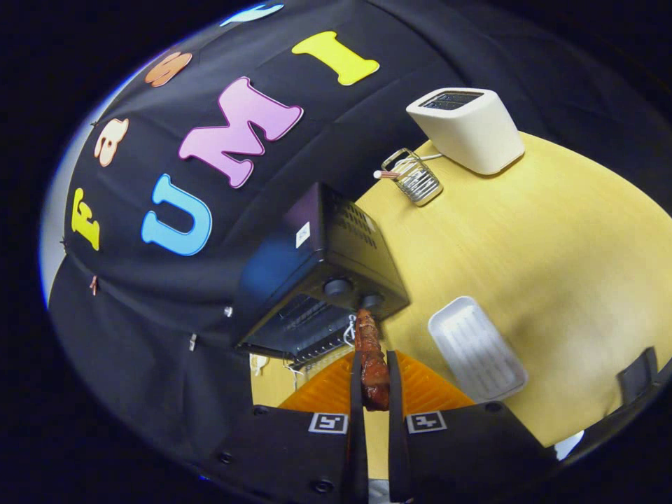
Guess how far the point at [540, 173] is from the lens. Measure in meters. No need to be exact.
Roughly 0.26 m.
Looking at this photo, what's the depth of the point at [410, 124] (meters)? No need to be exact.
Somewhere near 0.62 m.
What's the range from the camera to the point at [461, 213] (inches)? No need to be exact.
Roughly 14 in from the viewpoint.
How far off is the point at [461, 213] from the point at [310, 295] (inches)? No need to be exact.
Roughly 12 in in a straight line.
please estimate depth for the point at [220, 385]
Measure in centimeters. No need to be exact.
About 76 cm from the camera.
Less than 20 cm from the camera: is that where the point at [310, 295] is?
No.
